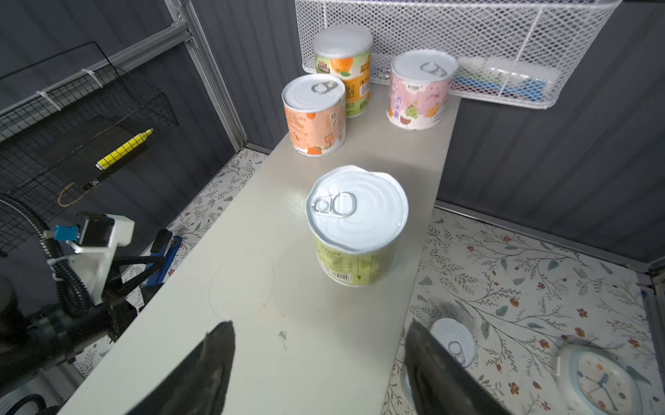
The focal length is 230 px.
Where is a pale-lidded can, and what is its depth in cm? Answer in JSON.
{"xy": [356, 202], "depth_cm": 17.6}
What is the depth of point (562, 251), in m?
0.537
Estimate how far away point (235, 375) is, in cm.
17.3
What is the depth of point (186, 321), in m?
0.200
